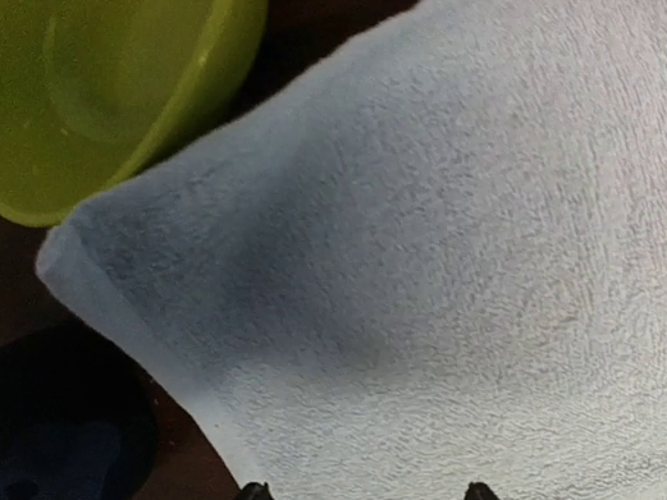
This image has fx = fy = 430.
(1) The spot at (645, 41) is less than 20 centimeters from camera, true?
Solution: yes
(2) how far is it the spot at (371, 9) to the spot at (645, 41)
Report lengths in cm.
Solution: 7.9 centimeters
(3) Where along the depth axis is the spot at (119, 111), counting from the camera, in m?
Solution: 0.125 meters
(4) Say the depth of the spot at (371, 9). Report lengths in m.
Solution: 0.110 meters
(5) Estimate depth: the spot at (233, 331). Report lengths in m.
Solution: 0.135 meters
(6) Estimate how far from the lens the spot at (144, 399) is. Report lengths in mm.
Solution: 156 millimeters
